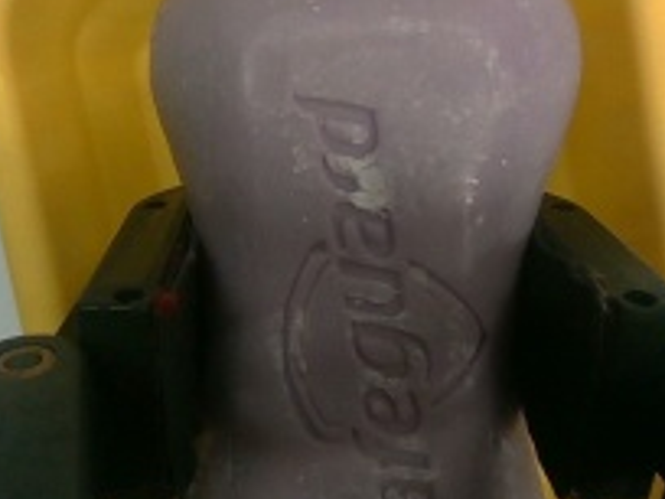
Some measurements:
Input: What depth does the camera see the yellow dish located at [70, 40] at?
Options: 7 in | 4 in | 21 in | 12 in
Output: 4 in
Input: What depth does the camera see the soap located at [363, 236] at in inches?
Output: 3 in
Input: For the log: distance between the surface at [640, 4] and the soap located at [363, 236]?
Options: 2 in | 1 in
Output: 2 in
